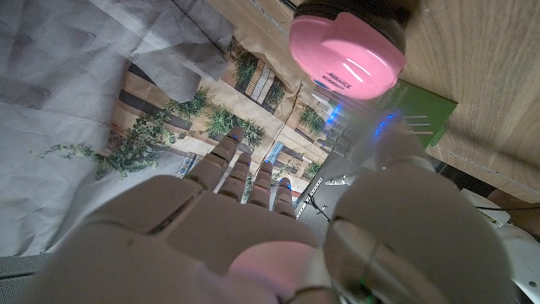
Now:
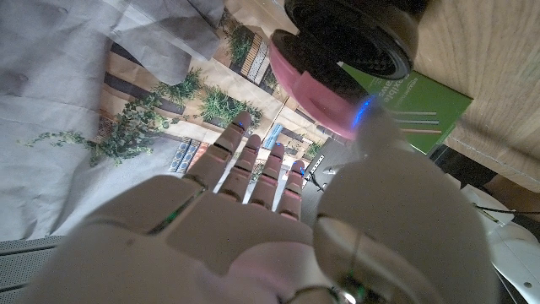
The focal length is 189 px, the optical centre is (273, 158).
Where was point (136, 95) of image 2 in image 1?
[147, 111]
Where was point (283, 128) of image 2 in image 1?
[283, 147]
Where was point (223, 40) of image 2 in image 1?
[230, 63]
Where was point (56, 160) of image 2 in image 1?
[64, 173]
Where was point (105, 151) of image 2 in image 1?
[112, 164]
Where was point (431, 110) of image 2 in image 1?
[422, 114]
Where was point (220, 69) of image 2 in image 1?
[226, 89]
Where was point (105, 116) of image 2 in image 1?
[115, 130]
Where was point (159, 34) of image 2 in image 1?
[173, 57]
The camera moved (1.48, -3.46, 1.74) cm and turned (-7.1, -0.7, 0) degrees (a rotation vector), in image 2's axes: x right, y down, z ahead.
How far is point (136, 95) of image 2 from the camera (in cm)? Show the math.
Same point in image 1: (147, 111)
Lens distortion: small
Corrected for the turn = (147, 111) rotated by (7.1, 0.7, 0) degrees = (145, 86)
Parallax in x = 145 - 136 = 9 px, too small to triangulate
Depth: about 51.4 cm
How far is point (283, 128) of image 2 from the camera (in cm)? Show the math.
Same point in image 1: (283, 147)
Lens distortion: small
Corrected for the turn = (283, 147) rotated by (7.1, 0.7, 0) degrees = (285, 123)
Parallax in y = 123 - 128 = -5 px, too small to triangulate
Depth: about 87.8 cm
